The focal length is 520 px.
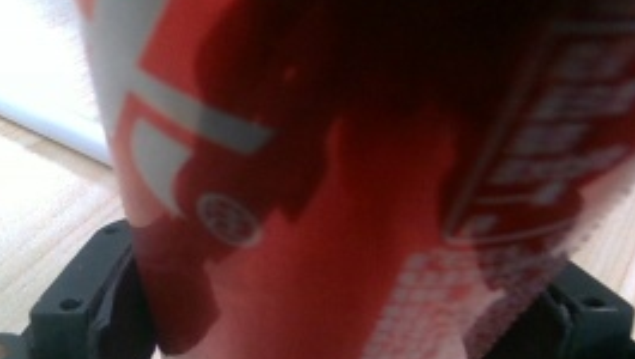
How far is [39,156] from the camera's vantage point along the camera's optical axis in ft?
0.56

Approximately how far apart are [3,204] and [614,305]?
0.16 metres

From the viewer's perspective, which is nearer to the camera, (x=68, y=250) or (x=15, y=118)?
(x=68, y=250)

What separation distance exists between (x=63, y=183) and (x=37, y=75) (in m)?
0.06

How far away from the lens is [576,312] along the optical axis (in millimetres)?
74

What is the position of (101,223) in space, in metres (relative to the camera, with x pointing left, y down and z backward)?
(0.067, 0.014, -0.154)

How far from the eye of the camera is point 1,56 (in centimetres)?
20.3

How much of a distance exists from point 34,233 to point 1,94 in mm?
64

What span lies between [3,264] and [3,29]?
126 mm

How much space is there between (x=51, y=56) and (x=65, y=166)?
6.6 cm

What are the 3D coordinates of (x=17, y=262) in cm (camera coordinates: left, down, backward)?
(8.7, 2.4, -14.0)

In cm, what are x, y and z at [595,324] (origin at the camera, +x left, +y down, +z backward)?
(-3.7, 2.0, -7.3)

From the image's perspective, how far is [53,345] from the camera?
6.3cm

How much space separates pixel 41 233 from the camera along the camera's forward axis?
0.487 ft

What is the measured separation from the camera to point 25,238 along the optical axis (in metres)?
0.15

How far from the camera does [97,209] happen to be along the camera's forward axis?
0.518ft

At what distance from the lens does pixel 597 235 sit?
0.595ft

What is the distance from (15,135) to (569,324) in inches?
6.96

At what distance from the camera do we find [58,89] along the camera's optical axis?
0.19 m
